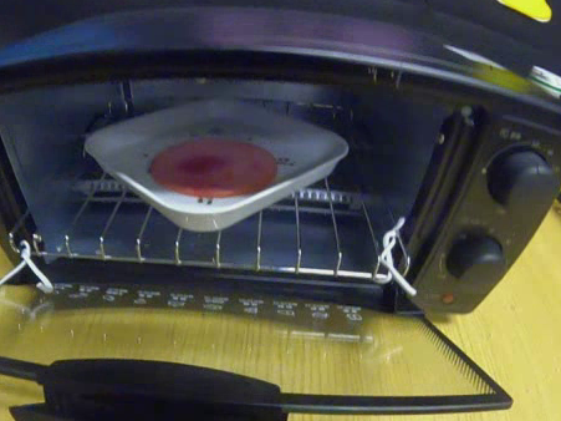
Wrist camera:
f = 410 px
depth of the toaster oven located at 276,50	16.0 cm.
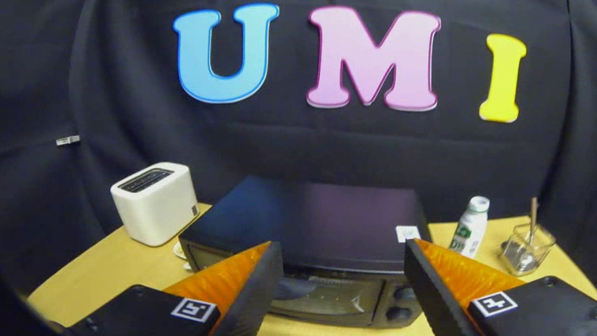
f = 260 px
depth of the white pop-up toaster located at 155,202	51.5 cm.
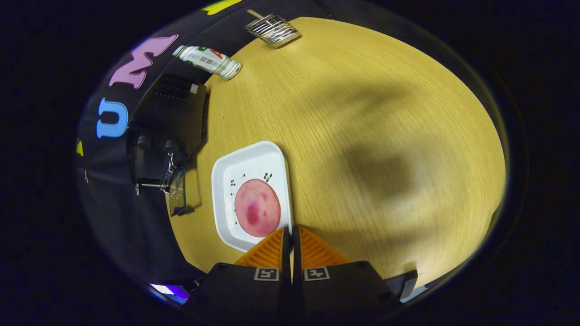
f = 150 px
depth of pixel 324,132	14.8 cm.
